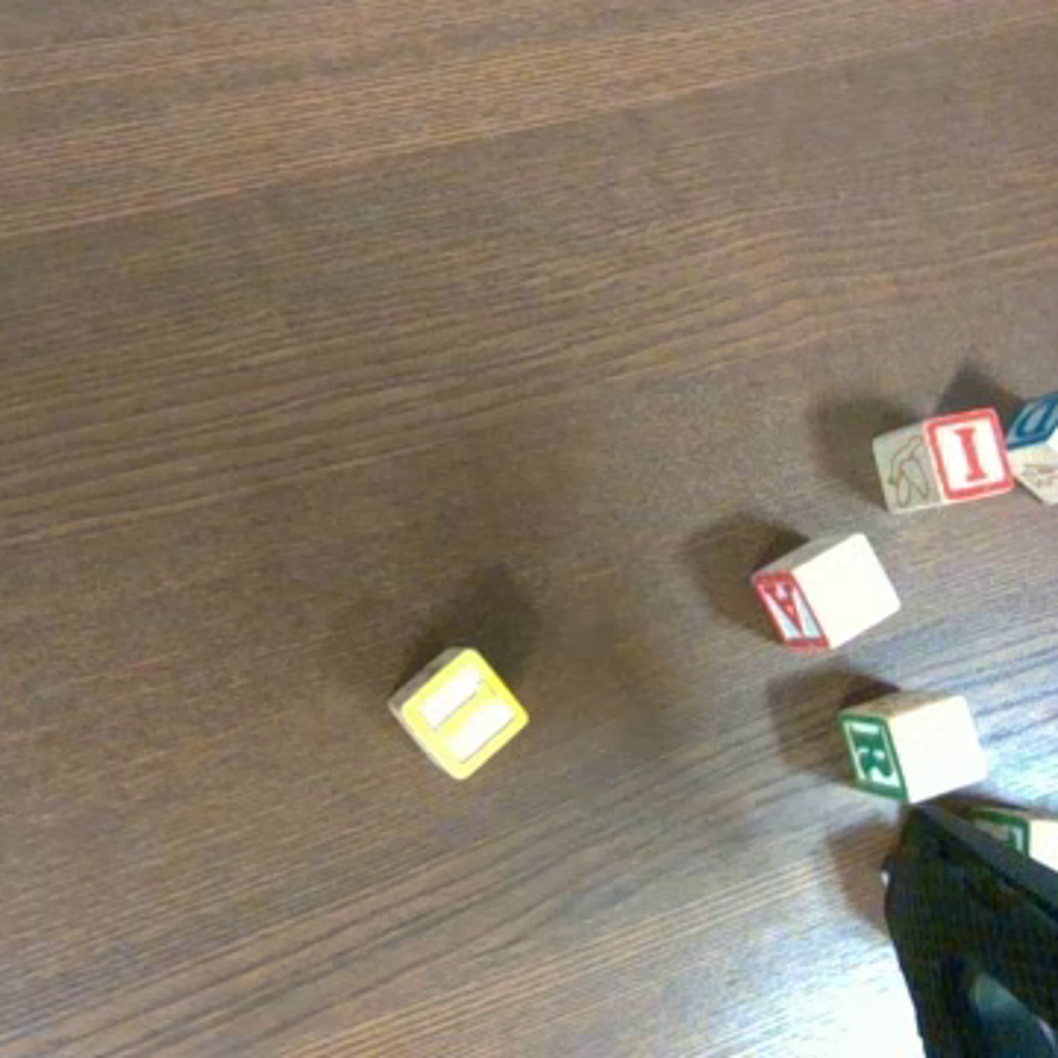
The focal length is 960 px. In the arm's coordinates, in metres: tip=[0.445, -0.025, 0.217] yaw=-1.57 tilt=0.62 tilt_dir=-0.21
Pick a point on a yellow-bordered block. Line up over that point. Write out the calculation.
Yellow-bordered block: pixel (456, 706)
Going straight down, the gripper lands at: (324, 735)
Offset right in the picture ~ 0.039 m
Offset up in the picture ~ 0.011 m
Picture right, in the arm's axes = (cos(yaw), sin(yaw)) = (cos(-1.57), sin(-1.57)) = (0.001, -1.000)
Picture up, in the arm's axes = (-sin(yaw), cos(yaw)) = (1.000, 0.001)
Move = offset right * picture right + offset up * picture up = 0.039 * (0.001, -1.000) + 0.011 * (1.000, 0.001) = (0.011, -0.039) m
Goal = tip + move = (0.445, -0.025) + (0.011, -0.039) = (0.456, -0.064) m
Distance to move = sqrt(0.011**2 + (-0.039)**2) = 0.041 m
Lined up before the move (within 0.02 m)? 0.041 >= 0.02, so no
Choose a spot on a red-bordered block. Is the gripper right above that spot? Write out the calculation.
Red-bordered block: pixel (965, 436)
Going straight down, the gripper lands at: (324, 735)
Offset right in the picture ~ 0.220 m
Offset up in the picture ~ 0.105 m
Picture right, in the arm's axes = (cos(yaw), sin(yaw)) = (cos(-1.57), sin(-1.57)) = (0.001, -1.000)
Picture up, in the arm's axes = (-sin(yaw), cos(yaw)) = (1.000, 0.001)
Move = offset right * picture right + offset up * picture up = 0.220 * (0.001, -1.000) + 0.105 * (1.000, 0.001) = (0.105, -0.220) m
Goal = tip + move = (0.445, -0.025) + (0.105, -0.220) = (0.550, -0.245) m
Distance to move = sqrt(0.105**2 + (-0.220)**2) = 0.244 m
Lined up (within 0.02 m)? 0.244 >= 0.02, so no
